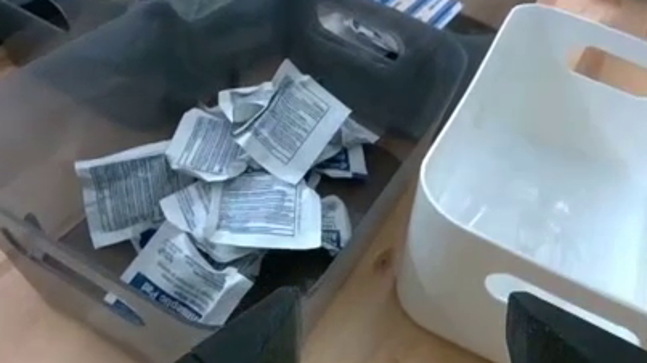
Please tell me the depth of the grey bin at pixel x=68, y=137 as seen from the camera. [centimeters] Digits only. 24.7
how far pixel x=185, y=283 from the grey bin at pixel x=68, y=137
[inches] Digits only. 3.5
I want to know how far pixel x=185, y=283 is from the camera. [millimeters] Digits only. 223
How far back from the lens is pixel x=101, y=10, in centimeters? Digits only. 25.5
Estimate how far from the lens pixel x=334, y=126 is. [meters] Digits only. 0.264
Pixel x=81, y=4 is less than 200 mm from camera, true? No.
